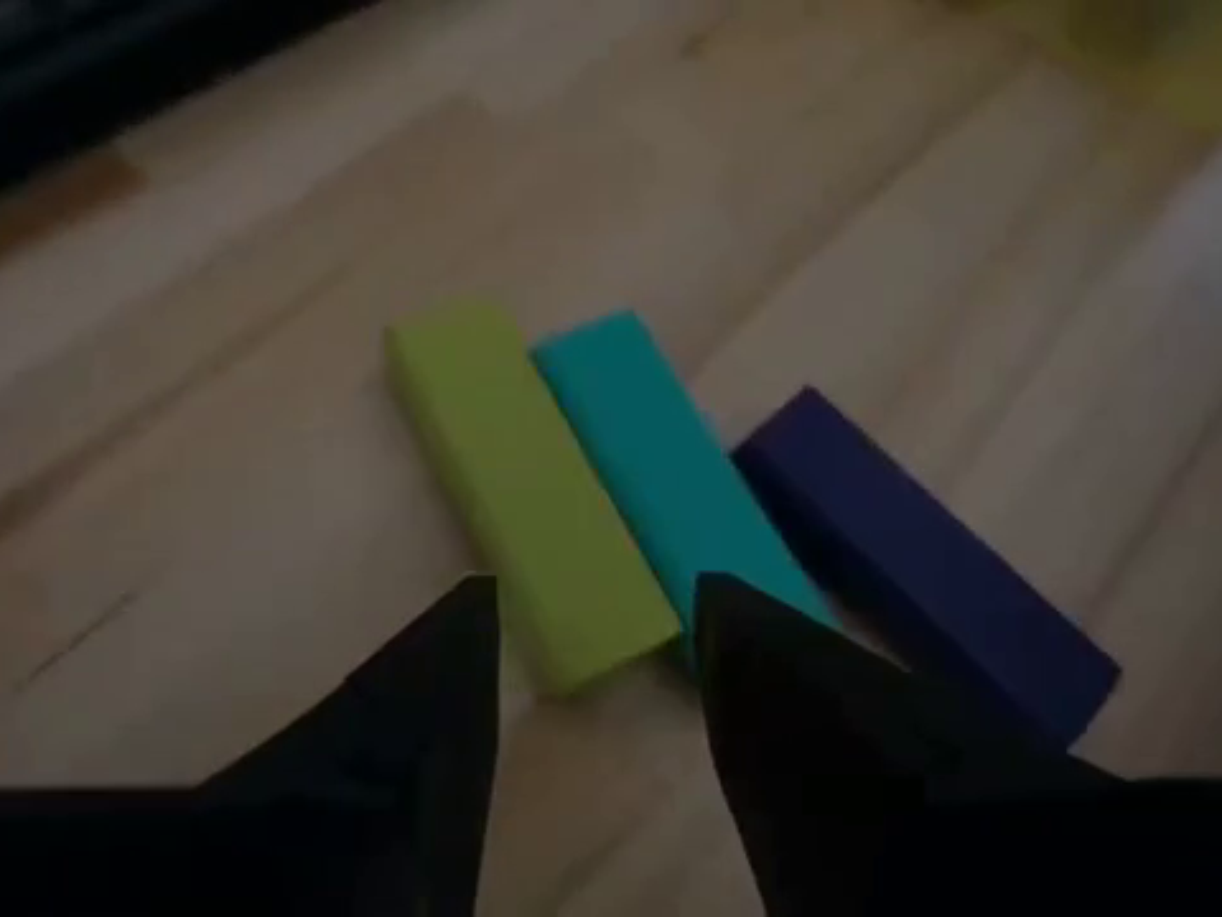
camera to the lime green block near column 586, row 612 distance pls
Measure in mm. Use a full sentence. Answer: The estimated depth of the lime green block near column 586, row 612 from the camera is 139 millimetres.
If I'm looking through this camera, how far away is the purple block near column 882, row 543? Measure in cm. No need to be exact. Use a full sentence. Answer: The camera is separated from the purple block near column 882, row 543 by 15 centimetres.
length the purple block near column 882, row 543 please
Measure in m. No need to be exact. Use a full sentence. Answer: At full length, the purple block near column 882, row 543 measures close to 0.07 metres.
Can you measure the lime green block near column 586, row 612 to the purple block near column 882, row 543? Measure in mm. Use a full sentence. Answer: From the lime green block near column 586, row 612 to the purple block near column 882, row 543 it is 58 millimetres.
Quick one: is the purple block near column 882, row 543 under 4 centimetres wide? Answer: Yes
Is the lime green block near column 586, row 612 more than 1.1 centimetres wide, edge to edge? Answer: Yes
